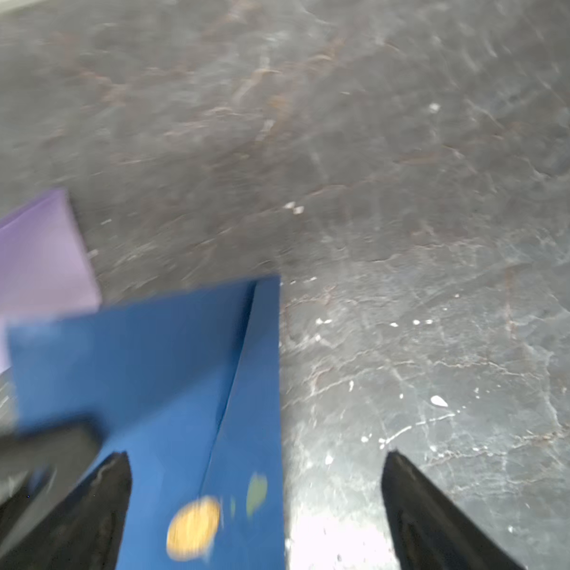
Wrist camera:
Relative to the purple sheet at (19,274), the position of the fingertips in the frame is lower.
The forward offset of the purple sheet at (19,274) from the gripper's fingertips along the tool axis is 0.184 m.
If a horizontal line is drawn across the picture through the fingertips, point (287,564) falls below it.
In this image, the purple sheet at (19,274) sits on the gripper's left.
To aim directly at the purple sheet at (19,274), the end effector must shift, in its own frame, down.
